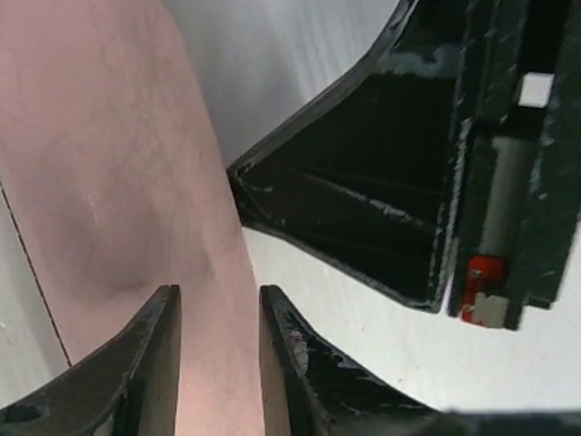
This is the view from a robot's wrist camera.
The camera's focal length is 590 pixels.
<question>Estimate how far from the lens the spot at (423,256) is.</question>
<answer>Approximately 150 millimeters.</answer>
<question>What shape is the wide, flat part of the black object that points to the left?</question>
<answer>It is roughly triangular, narrowing to a blunt tip.</answer>
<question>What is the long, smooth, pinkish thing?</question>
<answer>It's not clear exactly what it is, but it looks like a long, flat item with a plain surface and rounded edges.</answer>
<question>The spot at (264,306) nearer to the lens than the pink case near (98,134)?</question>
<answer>yes</answer>
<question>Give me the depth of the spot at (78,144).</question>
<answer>Approximately 149 millimeters.</answer>
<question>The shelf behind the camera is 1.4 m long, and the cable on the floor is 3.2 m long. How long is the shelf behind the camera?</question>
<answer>The shelf behind the camera is 1.4 m long.</answer>
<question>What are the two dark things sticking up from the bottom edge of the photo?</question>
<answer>They are most likely the fingers of the gripper.</answer>
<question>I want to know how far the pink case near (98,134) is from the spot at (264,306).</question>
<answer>They're about 65 millimeters apart.</answer>
